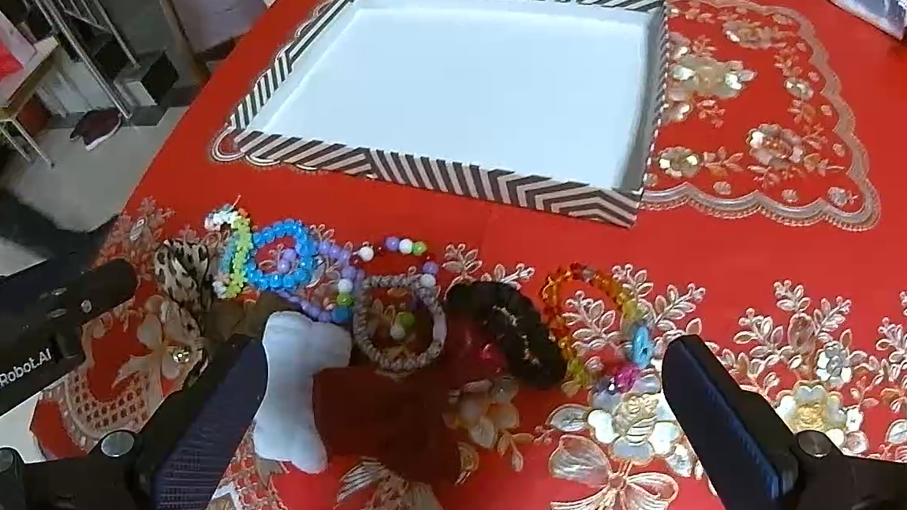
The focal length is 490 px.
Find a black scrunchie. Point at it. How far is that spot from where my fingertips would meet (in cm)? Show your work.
Where the fingertips would meet: pixel (462, 337), depth ≈ 12.9 cm
Black scrunchie: pixel (507, 314), depth ≈ 25.3 cm
Ahead = object depth − fingertip depth = 25.3 − 12.9 = 12.4 cm
Right of the fingertips ≈ 2.5 cm
Down from the fingertips ≈ 2.2 cm
Straight-line distance = √(ahead² + right² + down²) = √(12.4² + 2.5² + 2.2²) = 12.8 cm
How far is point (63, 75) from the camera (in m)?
1.897
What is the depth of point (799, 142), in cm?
30.0
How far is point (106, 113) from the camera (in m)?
2.010
